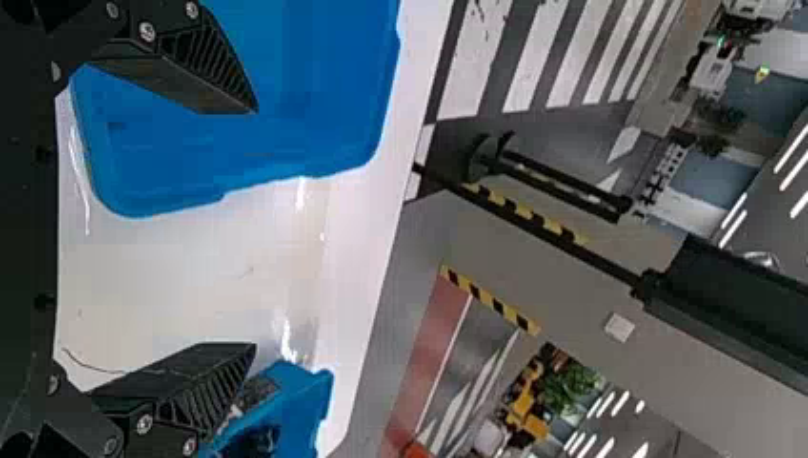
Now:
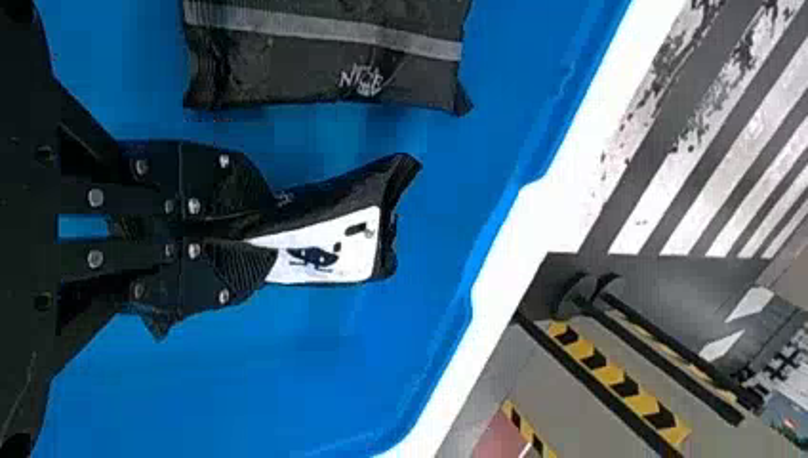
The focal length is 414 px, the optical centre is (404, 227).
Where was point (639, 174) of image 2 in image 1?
[516, 32]
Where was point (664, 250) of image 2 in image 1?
[548, 104]
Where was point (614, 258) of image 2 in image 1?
[509, 117]
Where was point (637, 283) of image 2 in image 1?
[532, 137]
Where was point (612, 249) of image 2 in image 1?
[505, 107]
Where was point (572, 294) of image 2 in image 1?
[478, 155]
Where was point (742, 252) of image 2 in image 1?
[611, 97]
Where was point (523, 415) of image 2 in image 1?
[458, 272]
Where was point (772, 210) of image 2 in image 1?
[630, 53]
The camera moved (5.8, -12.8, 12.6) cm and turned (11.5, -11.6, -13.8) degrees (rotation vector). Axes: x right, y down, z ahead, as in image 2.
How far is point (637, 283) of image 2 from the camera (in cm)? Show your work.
In image 1: (532, 137)
Lens distortion: small
Corrected for the turn = (532, 137) rotated by (-11.5, 11.6, 13.8) degrees = (637, 263)
Parallax in y = 263 - 283 = -20 px
Pixels from centre = 263 - 227 = 36 px
Depth = (focal length * move down - pixels from centre * move ahead) / parallax = (414 * (-12.8) - 36 * 12.6) / (-20) = (-5299.2 - 453.6) / (-20) = -5752.8 / (-20) = 287.6 cm
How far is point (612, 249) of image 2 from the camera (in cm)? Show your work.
In image 1: (505, 107)
Lens distortion: small
Corrected for the turn = (505, 107) rotated by (-11.5, 11.6, 13.8) degrees = (612, 226)
Parallax in y = 226 - 249 = -23 px
Pixels from centre = 226 - 227 = -1 px
Depth = (focal length * move down - pixels from centre * move ahead) / parallax = (414 * (-12.8) - (-1) * 12.6) / (-23) = (-5299.2 - (-12.6)) / (-23) = -5286.6 / (-23) = 229.9 cm
